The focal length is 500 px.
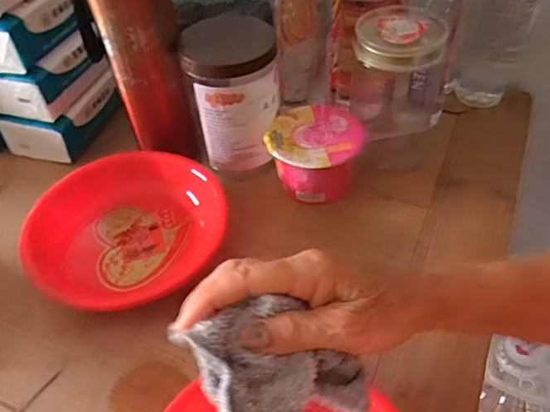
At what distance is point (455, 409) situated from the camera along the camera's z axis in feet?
1.27

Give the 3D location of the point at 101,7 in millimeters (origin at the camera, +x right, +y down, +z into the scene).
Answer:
(-159, -182, 460)

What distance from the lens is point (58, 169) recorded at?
1.937 ft

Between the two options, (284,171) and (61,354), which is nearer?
(61,354)

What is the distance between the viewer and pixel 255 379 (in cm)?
26.0

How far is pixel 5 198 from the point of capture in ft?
1.86

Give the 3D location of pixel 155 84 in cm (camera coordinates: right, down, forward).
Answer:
(-12.4, -12.6, 52.1)

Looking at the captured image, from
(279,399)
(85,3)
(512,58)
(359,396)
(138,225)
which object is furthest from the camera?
(512,58)

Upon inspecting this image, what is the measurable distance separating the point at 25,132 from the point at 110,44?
17.2 cm

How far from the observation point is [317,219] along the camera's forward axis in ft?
1.71

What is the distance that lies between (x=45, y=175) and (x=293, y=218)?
0.30 metres

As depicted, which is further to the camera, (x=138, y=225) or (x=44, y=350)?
(x=138, y=225)

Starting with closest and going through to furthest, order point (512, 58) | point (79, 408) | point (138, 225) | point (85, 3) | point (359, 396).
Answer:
point (359, 396), point (79, 408), point (85, 3), point (138, 225), point (512, 58)

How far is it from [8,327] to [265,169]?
29.0 centimetres

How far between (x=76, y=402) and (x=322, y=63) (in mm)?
425

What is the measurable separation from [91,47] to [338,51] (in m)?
0.29

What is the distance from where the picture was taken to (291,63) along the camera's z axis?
566mm

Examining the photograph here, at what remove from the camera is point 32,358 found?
17.09 inches

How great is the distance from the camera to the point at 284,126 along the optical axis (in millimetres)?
524

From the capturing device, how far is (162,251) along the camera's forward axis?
19.43 inches

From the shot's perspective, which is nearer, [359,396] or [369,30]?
[359,396]

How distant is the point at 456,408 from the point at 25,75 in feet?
1.68

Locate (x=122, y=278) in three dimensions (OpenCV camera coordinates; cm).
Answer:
(-14.4, 6.9, 47.3)
